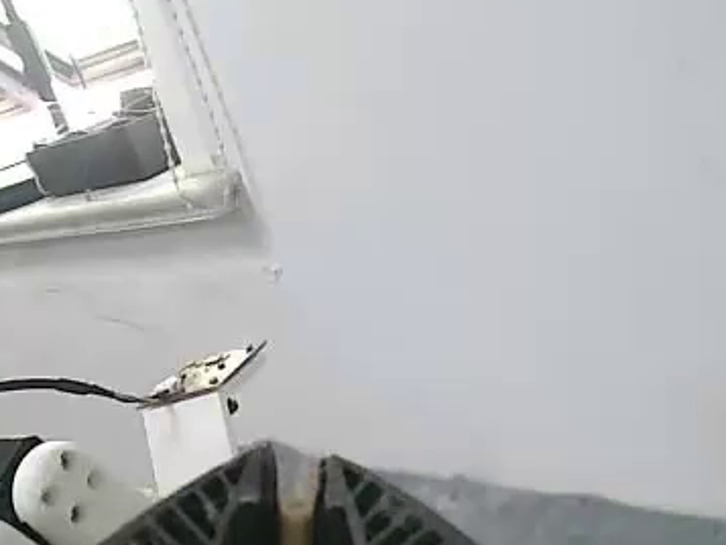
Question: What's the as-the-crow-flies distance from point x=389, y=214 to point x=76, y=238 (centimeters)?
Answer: Roughly 44.8 cm in a straight line.

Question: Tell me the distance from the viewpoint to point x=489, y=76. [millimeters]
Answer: 580 mm from the camera.

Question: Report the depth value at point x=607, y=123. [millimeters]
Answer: The depth is 541 mm.

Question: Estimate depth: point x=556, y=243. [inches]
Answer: Roughly 23.5 in from the viewpoint.

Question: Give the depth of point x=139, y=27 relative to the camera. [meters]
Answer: Roughly 0.783 m from the viewpoint.

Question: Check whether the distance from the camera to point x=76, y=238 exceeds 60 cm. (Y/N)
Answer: Y

